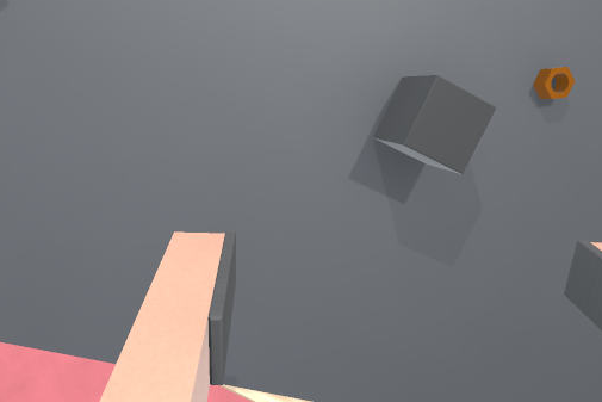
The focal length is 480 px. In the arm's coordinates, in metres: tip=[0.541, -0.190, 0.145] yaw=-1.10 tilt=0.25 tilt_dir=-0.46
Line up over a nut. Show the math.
Nut: at (560, 82)
Going straight down, the gripper lands at: (273, 167)
Offset right in the image ≈ 0.158 m
Offset up in the image ≈ 0.045 m
Image right, in the arm's axes = (cos(yaw), sin(yaw)) = (cos(-1.10), sin(-1.10)) = (0.454, -0.891)
Image up, in the arm's axes = (-sin(yaw), cos(yaw)) = (0.891, 0.454)
Move = offset right × image right + offset up × image up = 0.158 × (0.454, -0.891) + 0.045 × (0.891, 0.454) = (0.112, -0.120) m
Goal = tip + move = (0.541, -0.190) + (0.112, -0.120) = (0.653, -0.310) m
Distance to move = √(0.112² + (-0.120)²) = 0.164 m
Lined up before moving (within 0.02 m)? 0.164 ≥ 0.02, so no
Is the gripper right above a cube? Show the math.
Cube: at (435, 122)
Going straight down, the gripper lands at: (273, 167)
Offset right in the image ≈ 0.067 m
Offset up in the image ≈ 0.025 m
Image right, in the arm's axes = (cos(yaw), sin(yaw)) = (cos(-1.10), sin(-1.10)) = (0.454, -0.891)
Image up, in the arm's axes = (-sin(yaw), cos(yaw)) = (0.891, 0.454)
Move = offset right × image right + offset up × image up = 0.067 × (0.454, -0.891) + 0.025 × (0.891, 0.454) = (0.053, -0.048) m
Goal = tip + move = (0.541, -0.190) + (0.053, -0.048) = (0.594, -0.238) m
Distance to move = √(0.053² + (-0.048)²) = 0.072 m
Lined up (within 0.02 m)? 0.072 ≥ 0.02, so no
